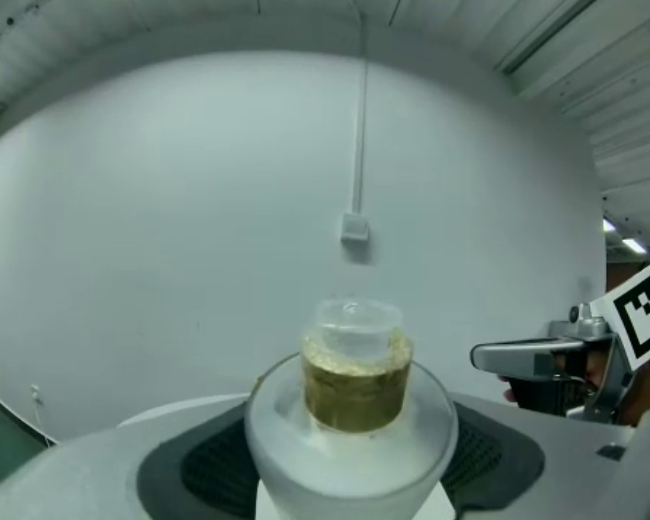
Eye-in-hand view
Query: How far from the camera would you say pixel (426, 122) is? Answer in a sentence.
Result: The z-distance from the camera to pixel (426, 122) is 84.4 cm.
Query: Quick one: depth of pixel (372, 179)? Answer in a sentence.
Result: The distance from the camera to pixel (372, 179) is 79.1 cm.
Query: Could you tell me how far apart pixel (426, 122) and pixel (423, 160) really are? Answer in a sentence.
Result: The actual distance between pixel (426, 122) and pixel (423, 160) is close to 20.8 cm.
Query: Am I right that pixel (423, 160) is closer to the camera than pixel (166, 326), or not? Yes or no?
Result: no
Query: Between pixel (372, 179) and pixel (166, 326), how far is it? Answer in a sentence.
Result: The estimated distance from pixel (372, 179) to pixel (166, 326) is 91.9 cm.
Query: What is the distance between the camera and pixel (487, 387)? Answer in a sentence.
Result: The z-distance from the camera to pixel (487, 387) is 72.7 cm.
